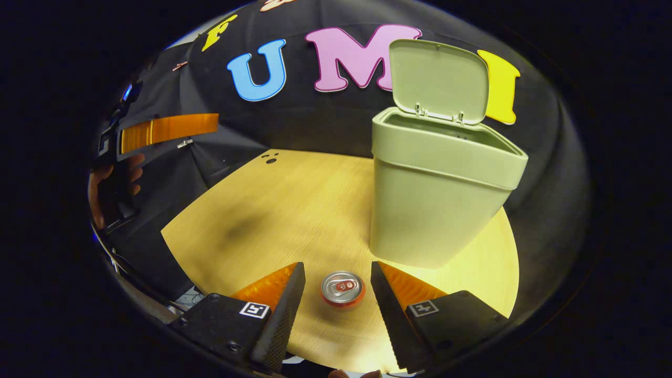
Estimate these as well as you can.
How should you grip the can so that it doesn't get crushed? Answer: Gently, around its sides
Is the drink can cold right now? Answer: I can't tell how cold the can is just from a photo.
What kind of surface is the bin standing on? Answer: It's standing on a light wood-coloured tabletop.
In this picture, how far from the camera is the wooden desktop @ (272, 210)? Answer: About 45.6 cm.
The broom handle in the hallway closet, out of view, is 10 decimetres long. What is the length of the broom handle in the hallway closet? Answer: 10 decimetres
